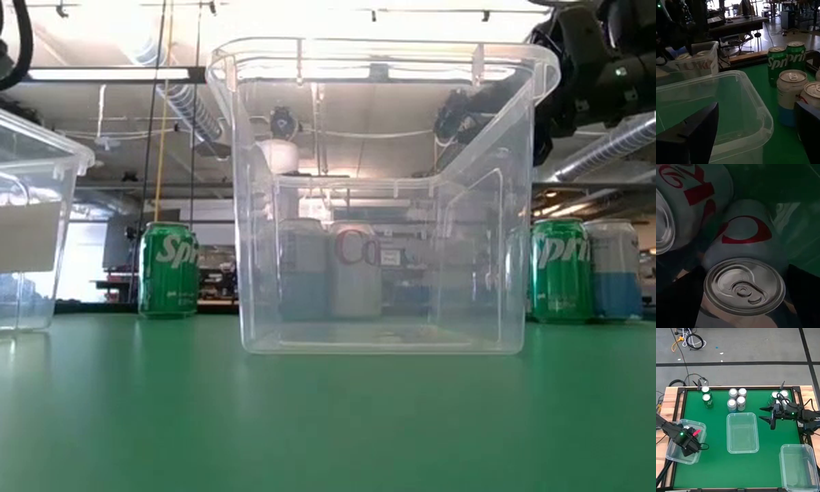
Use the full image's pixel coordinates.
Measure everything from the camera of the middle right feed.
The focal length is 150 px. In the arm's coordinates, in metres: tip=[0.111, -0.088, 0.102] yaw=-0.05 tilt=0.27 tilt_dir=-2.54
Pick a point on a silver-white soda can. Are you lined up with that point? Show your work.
Silver-white soda can: at (745, 284)
Going straight down, the gripper lands at: (743, 273)
Error right in the picture ≈ 0.004 m
Error up in the picture ≈ 0.002 m
Picture right, in the arm's axes = (cos(yaw), sin(yaw)) = (cos(-0.05), sin(-0.05)) = (0.999, -0.050)
Picture up, in the arm's axes = (-sin(yaw), cos(yaw)) = (0.050, 0.999)
Move = error right * picture right + error up * picture up = 0.004 * (0.999, -0.050) + 0.002 * (0.050, 0.999) = (0.004, 0.002) m
New position = tip + move = (0.111, -0.088) + (0.004, 0.002) = (0.115, -0.086) m
Length of the move = sqrt(0.004^2 + 0.002^2) = 0.004 m
Lined up (within 0.02 m)? 0.004 < 0.02, so yes
